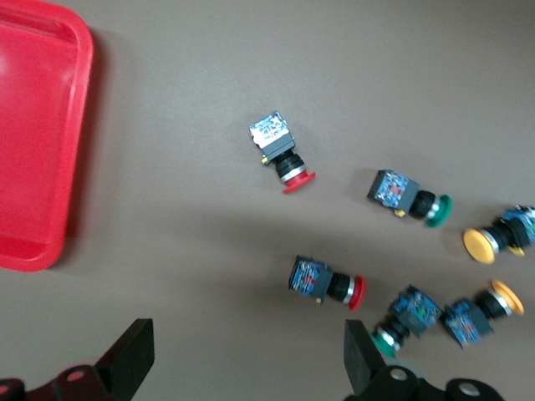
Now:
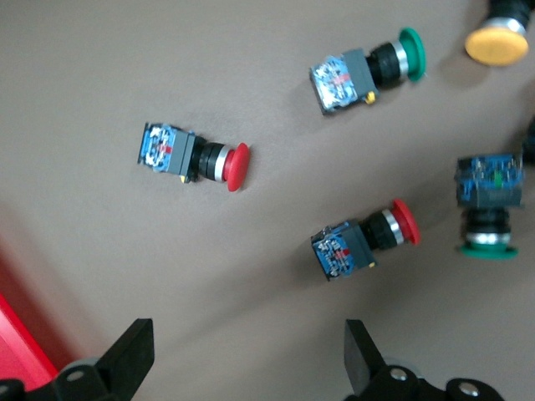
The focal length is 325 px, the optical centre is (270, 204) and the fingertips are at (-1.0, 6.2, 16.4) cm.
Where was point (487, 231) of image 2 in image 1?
[391, 334]
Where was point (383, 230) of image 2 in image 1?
[342, 288]
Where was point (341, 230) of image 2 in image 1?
[320, 267]
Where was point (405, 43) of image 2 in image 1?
[441, 202]
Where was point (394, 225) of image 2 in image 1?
[350, 290]
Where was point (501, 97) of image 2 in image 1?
[458, 272]
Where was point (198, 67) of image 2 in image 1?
[327, 105]
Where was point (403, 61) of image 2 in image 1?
[433, 211]
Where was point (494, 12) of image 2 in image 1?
[490, 229]
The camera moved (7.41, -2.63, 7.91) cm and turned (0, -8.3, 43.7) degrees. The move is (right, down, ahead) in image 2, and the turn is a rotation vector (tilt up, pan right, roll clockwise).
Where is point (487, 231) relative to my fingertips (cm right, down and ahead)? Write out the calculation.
In image 1: (391, 334)
Lens distortion: small
With the camera's turn undone = (391, 334) rotated by (0, 8.3, -43.7) degrees = (507, 197)
Shift in y = 197 - 231 = -34 px
Pixels from centre = 197 - 204 = -7 px
Depth = (focal length · move down - pixels from centre · move ahead) / shift = (325 · (-2.63) - (-7) · 7.91) / (-34) = (-854.75 - (-55.37)) / (-34) = -799.38 / (-34) = 23.5 cm
Right of the camera ≈ 15.9 cm
Down from the camera ≈ 2.0 cm
From the fingertips = (right, down, depth) - fingertips = (15.9, 2.0, 23.5) - (-1.0, 6.2, 16.4) = (16.9, -4.2, 7.1) cm
Between the fingers? no
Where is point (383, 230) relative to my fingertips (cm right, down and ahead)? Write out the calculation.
In image 1: (342, 288)
Lens distortion: small
With the camera's turn undone = (342, 288) rotated by (0, 8.3, -43.7) degrees = (430, 198)
Shift in x = 430 - 383 = 47 px
Pixels from centre = 430 - 270 = 160 px
Depth = (focal length · move right - pixels from centre · move ahead) / shift = (325 · 7.41 - 160 · 7.91) / 47 = (2408.25 - 1265.6) / 47 = 1142.65 / 47 = 24.3 cm
Right of the camera = (x - centre x) · depth / focal length = (383 - 270) · 24.3 / 325 = 8.4 cm
Down from the camera = (y - centre y) · depth / focal length = (230 - 204) · 24.3 / 325 = 1.9 cm
From the fingertips = (right, down, depth) - fingertips = (8.4, 1.9, 24.3) - (-1.0, 6.2, 16.4) = (9.4, -4.3, 7.9) cm
Between the fingers? no
